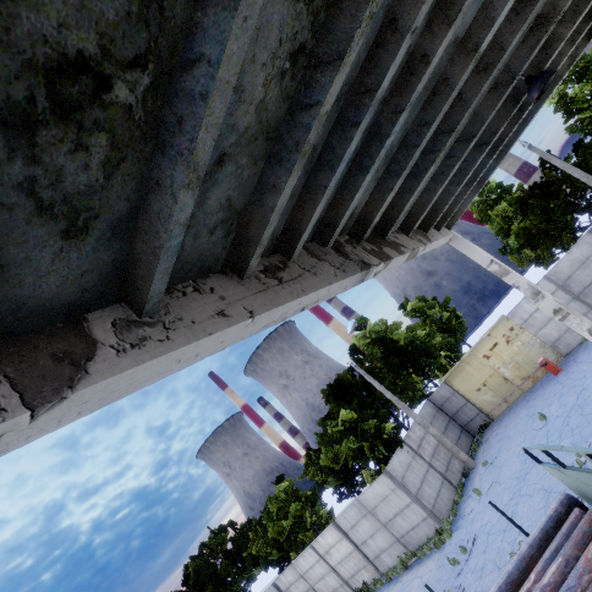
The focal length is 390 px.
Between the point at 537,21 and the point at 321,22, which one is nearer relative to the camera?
the point at 321,22

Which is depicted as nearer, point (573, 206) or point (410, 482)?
point (410, 482)

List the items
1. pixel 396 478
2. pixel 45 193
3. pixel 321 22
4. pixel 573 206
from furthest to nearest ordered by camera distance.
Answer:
pixel 573 206, pixel 396 478, pixel 321 22, pixel 45 193

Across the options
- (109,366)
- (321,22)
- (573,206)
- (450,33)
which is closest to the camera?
(109,366)

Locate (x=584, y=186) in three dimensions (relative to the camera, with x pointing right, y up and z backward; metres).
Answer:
(14.95, 5.63, -20.57)

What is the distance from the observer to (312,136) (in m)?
3.31

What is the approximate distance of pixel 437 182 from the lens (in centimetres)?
792

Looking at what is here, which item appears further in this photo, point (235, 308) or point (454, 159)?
point (454, 159)

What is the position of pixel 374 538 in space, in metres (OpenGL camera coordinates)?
(4.33, -13.31, -20.84)

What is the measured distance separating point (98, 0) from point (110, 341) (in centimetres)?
183

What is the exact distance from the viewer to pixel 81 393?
2.24 meters

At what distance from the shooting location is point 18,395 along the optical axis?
6.68 ft

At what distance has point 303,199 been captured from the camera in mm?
4511

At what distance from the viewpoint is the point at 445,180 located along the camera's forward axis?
7.83m

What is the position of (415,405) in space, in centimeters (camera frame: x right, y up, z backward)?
(825, -760, -2671)

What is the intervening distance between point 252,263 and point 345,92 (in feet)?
6.29

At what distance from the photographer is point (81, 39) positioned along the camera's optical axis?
68.1 inches

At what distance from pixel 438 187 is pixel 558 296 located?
1778 centimetres

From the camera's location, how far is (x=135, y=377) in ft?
8.50

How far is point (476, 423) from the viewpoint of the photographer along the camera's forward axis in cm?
2509

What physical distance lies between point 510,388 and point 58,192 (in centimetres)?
2660

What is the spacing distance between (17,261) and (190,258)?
149 cm

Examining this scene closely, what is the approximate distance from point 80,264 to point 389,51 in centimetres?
327
